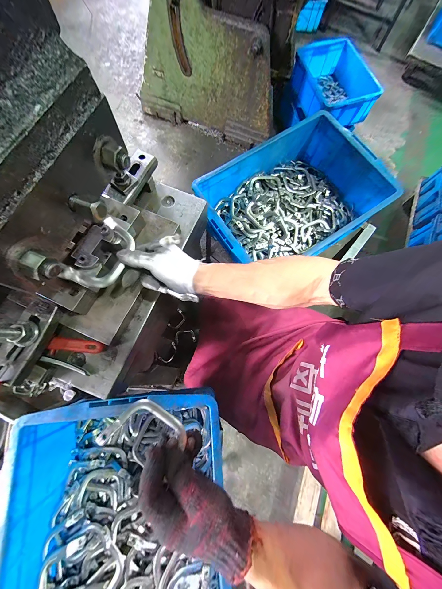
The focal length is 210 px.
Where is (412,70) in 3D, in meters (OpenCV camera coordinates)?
(1.172, -1.369, 1.290)

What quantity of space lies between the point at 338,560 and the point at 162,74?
79.17 inches

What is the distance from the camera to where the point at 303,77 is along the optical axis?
4.154 ft

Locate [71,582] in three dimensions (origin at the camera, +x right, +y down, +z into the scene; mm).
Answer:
(-256, 492, 361)

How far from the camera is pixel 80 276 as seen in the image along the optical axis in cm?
30.7

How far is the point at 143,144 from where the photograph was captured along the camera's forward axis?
1.499 metres

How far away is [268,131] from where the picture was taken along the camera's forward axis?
135.2 cm

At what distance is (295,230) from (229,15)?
1150 millimetres

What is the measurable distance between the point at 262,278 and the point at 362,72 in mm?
1656

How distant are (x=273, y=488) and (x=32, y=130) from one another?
1.425 metres

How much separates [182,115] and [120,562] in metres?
2.037

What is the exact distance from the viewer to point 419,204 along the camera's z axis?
115.9 centimetres

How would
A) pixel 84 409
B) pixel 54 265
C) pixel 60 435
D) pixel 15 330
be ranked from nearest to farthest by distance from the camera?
1. pixel 54 265
2. pixel 15 330
3. pixel 84 409
4. pixel 60 435

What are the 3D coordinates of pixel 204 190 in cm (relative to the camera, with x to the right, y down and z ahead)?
(-4.8, -30.1, 60.8)

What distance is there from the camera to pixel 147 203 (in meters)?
0.473

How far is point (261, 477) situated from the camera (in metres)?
1.034

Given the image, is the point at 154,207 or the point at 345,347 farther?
the point at 154,207

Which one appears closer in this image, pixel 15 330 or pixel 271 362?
pixel 15 330

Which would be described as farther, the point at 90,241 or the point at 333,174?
the point at 333,174

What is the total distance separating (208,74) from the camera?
47.73 inches

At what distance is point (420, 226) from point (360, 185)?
0.793 meters

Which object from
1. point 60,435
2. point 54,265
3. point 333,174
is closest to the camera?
point 54,265

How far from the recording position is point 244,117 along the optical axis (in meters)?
1.353
